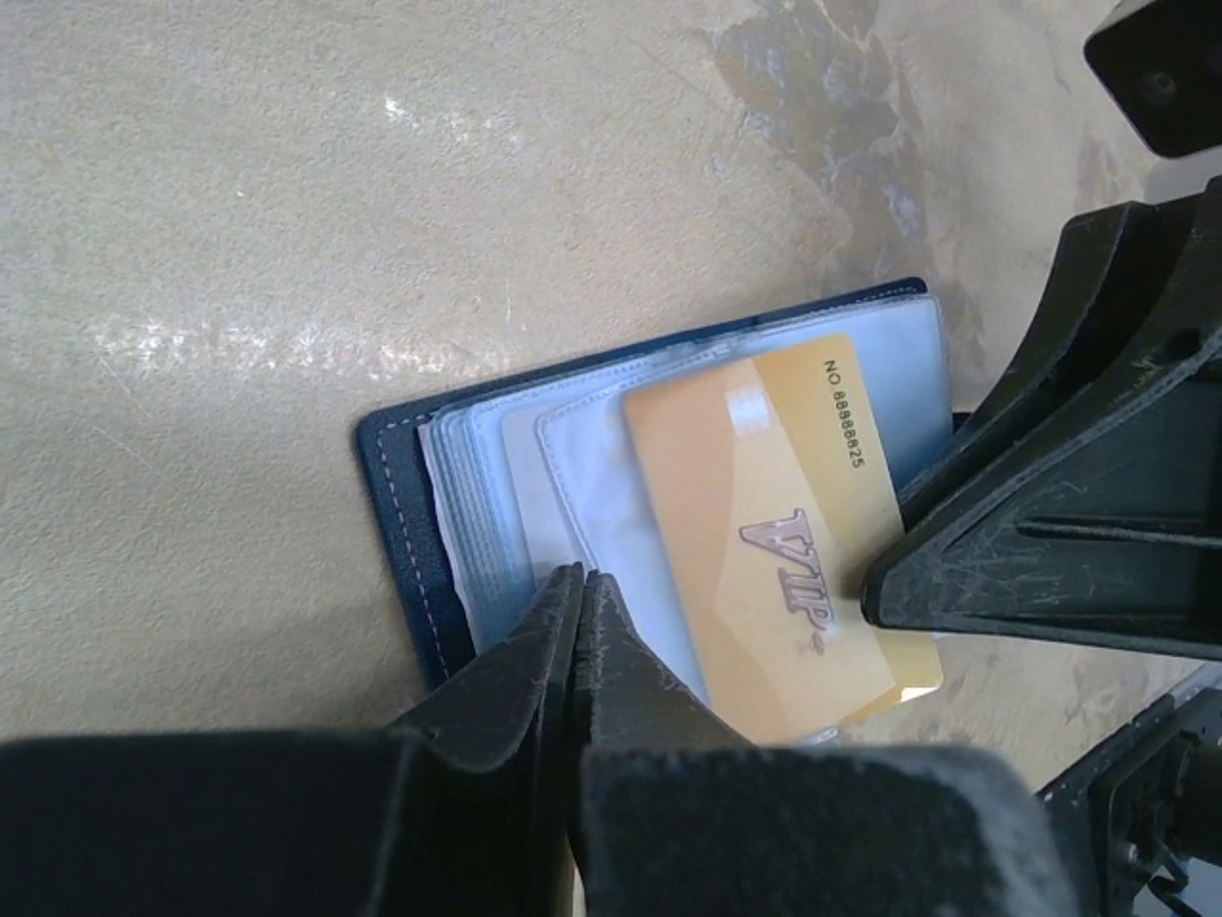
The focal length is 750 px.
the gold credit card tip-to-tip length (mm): 86
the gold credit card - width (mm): 53
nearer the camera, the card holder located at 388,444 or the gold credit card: card holder
